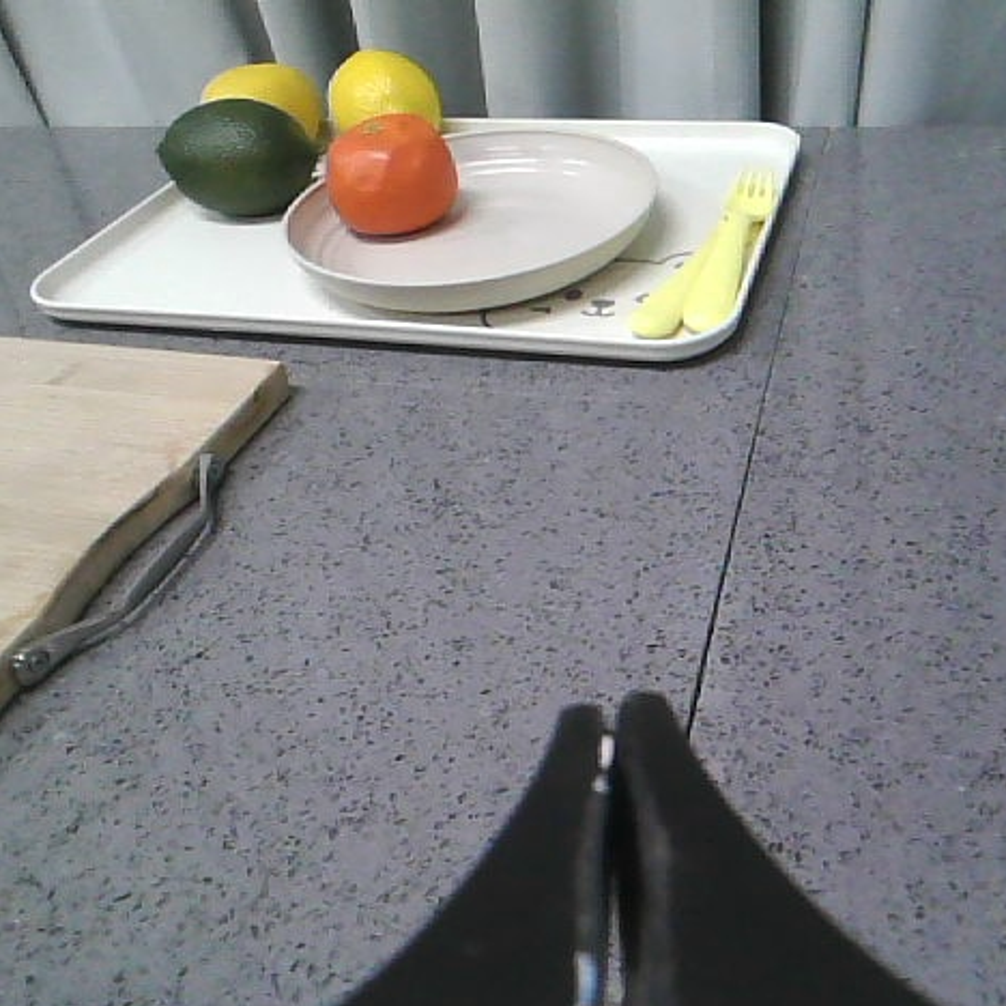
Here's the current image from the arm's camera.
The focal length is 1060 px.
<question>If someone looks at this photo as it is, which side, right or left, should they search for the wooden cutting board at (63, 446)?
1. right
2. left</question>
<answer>2. left</answer>
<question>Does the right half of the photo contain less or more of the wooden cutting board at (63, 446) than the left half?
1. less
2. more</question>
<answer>1. less</answer>
